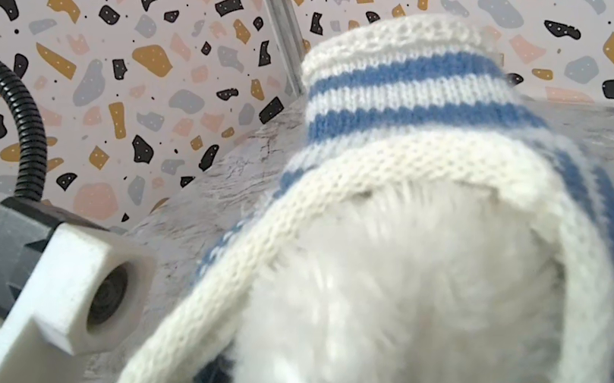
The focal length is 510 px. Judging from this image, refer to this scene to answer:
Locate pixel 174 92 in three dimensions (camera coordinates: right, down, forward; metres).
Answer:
(-0.206, -0.146, 0.785)

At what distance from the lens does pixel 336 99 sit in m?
0.12

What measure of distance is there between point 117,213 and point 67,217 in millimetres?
624

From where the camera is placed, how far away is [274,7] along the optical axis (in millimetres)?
871

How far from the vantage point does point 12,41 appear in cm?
62.6

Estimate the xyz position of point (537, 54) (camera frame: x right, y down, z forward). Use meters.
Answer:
(0.296, -0.166, 0.639)

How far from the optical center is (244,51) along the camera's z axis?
0.86 m

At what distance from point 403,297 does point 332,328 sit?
0.52 inches

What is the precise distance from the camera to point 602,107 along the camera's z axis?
604 millimetres

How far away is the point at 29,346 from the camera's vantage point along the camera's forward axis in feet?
0.54

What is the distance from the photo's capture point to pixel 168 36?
2.503ft

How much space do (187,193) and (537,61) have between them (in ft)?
1.64

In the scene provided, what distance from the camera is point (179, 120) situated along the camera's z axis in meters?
0.80
